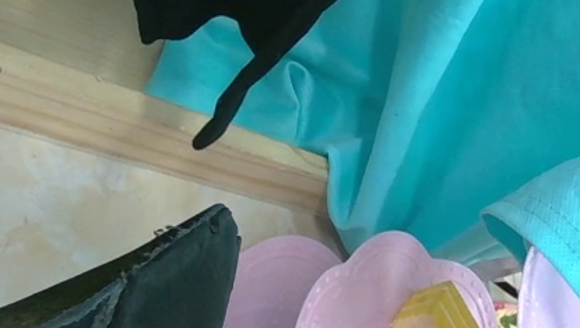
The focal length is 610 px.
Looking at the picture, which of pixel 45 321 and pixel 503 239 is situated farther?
pixel 503 239

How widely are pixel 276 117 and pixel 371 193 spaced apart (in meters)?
0.094

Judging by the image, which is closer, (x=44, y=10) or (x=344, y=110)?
(x=44, y=10)

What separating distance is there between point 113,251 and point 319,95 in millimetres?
182

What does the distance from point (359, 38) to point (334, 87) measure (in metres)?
0.042

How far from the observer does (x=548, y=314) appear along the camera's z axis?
21.8 cm

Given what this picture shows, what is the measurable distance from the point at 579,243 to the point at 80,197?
27.2cm

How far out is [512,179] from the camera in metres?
0.329

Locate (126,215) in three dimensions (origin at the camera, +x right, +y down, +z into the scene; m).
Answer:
(-0.092, 0.030, 0.377)

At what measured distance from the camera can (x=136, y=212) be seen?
0.382 metres

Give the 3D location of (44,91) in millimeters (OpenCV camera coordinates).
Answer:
(-120, -37, 329)

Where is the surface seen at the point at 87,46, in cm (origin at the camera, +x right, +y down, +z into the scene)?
(-12.3, -7.4, 40.4)

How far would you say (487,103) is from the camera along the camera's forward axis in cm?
34.3

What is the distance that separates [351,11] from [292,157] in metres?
0.136

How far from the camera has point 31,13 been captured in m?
0.391

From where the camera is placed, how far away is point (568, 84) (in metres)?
0.294

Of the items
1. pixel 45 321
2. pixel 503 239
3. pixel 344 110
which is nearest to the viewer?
pixel 45 321

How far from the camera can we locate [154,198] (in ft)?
1.283

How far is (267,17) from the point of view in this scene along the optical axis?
319 mm

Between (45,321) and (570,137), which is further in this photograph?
(570,137)

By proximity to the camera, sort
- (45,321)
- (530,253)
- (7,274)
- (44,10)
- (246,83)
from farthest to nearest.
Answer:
1. (44,10)
2. (7,274)
3. (246,83)
4. (530,253)
5. (45,321)

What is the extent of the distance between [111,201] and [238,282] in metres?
0.087

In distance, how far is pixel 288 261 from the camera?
1.337 ft
